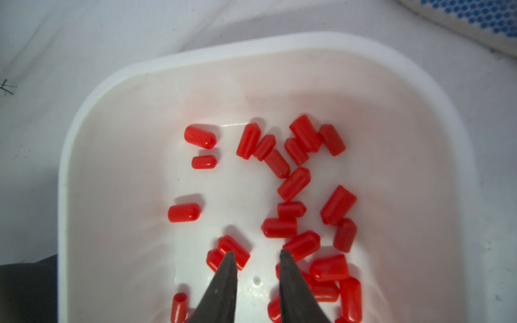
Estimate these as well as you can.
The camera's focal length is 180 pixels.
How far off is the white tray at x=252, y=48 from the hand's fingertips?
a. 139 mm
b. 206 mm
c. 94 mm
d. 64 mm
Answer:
c. 94 mm
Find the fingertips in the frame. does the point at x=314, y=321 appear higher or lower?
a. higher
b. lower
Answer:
b. lower
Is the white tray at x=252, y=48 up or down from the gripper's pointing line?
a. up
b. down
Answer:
a. up
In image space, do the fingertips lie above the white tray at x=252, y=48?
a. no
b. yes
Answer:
a. no
